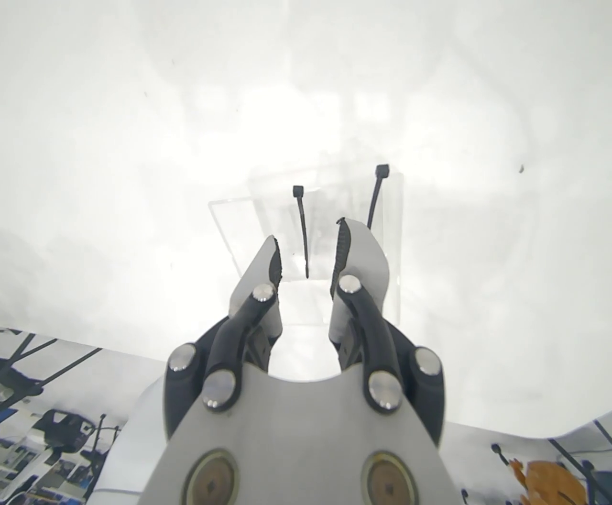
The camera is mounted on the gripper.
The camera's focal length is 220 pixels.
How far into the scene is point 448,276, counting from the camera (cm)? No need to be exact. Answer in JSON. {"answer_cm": 15}
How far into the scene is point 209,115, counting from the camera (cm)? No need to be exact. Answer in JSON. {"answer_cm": 12}
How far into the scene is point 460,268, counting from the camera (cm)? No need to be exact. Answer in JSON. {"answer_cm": 15}
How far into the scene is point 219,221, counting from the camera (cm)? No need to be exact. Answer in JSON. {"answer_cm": 16}
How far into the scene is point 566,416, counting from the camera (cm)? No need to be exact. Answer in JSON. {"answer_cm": 22}
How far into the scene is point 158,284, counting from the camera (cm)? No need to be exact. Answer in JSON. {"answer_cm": 21}
